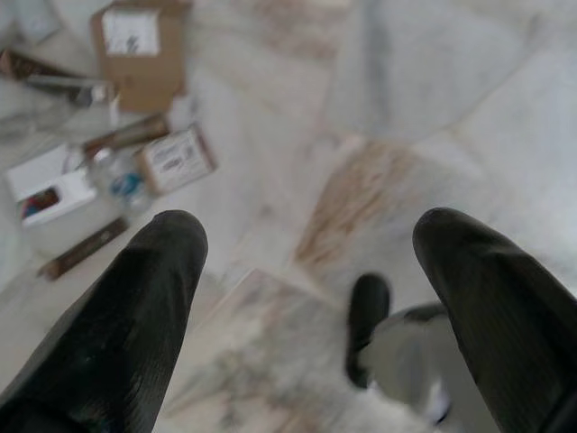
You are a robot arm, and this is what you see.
Input: How far away from the viewer does the point at 202,234 sit, in m? Return JSON.
Output: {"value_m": 0.101}
Input: Does the gap between the lens and the point at 1,120 exceed 0.3 meters? Return JSON.
Output: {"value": true}
Input: i need the depth for the point at 438,90
(in m) Return JSON.
Output: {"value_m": 0.667}
